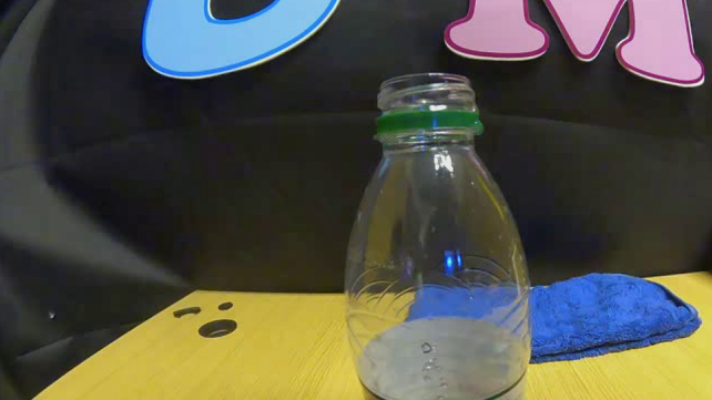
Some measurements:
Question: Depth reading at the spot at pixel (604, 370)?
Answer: Close to 8.8 inches.

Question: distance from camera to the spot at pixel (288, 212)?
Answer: 17.0 inches or so.

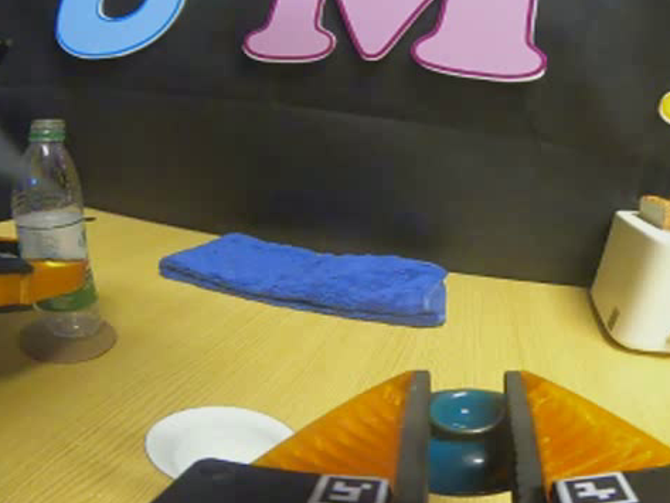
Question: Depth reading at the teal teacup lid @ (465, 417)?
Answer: Close to 4.7 inches.

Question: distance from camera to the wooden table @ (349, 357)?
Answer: 15.0 inches or so.

